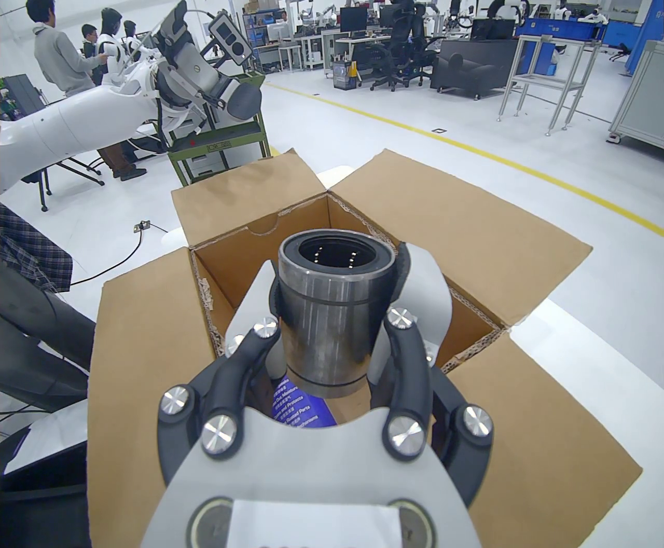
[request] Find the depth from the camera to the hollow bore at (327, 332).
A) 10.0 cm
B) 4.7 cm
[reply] A)
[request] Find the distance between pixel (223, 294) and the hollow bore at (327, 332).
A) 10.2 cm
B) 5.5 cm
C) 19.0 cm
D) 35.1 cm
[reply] D)
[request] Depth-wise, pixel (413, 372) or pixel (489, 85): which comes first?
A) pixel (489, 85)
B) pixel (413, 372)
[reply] B)
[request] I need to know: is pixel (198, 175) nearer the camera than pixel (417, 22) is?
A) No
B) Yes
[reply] B)
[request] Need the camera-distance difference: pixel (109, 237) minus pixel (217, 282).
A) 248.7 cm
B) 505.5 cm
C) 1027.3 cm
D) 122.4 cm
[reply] D)
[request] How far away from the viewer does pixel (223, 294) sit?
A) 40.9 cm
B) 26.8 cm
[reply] A)
